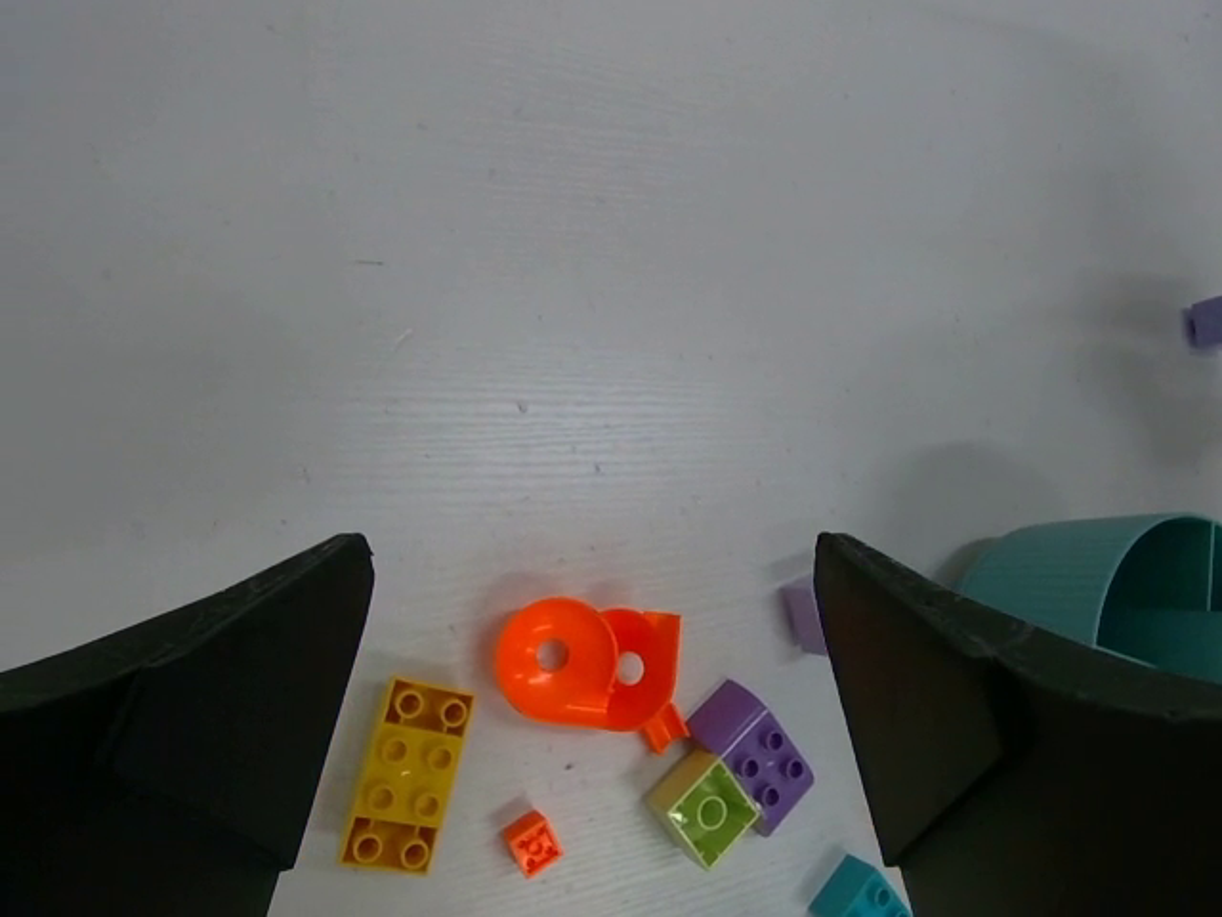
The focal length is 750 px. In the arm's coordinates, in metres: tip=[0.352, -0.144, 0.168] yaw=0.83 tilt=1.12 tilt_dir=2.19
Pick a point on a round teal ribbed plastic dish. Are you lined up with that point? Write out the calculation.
Round teal ribbed plastic dish: pixel (1142, 600)
Where the gripper would land if lowered straight down: (445, 581)
Offset right in the image ≈ 0.312 m
Offset up in the image ≈ -0.010 m
Image right, in the arm's axes = (cos(yaw), sin(yaw)) = (cos(0.83), sin(0.83)) = (0.675, 0.738)
Image up, in the arm's axes = (-sin(yaw), cos(yaw)) = (-0.738, 0.675)
Move = offset right × image right + offset up × image up = 0.312 × (0.675, 0.738) + (-0.010) × (-0.738, 0.675) = (0.218, 0.224) m
Target = tip + move = (0.352, -0.144) + (0.218, 0.224) = (0.570, 0.080) m
Distance to move = √(0.218² + 0.224²) = 0.313 m
Lined up (within 0.02 m)? 0.313 ≥ 0.02, so no
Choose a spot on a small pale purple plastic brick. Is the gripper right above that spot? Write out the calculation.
Small pale purple plastic brick: pixel (732, 725)
Where the gripper would land if lowered straight down: (445, 581)
Offset right in the image ≈ 0.119 m
Offset up in the image ≈ -0.059 m
Image right, in the arm's axes = (cos(yaw), sin(yaw)) = (cos(0.83), sin(0.83)) = (0.675, 0.738)
Image up, in the arm's axes = (-sin(yaw), cos(yaw)) = (-0.738, 0.675)
Move = offset right × image right + offset up × image up = 0.119 × (0.675, 0.738) + (-0.059) × (-0.738, 0.675) = (0.124, 0.048) m
Target = tip + move = (0.352, -0.144) + (0.124, 0.048) = (0.476, -0.096) m
Distance to move = √(0.124² + 0.048²) = 0.133 m
Lined up (within 0.02 m)? 0.133 ≥ 0.02, so no
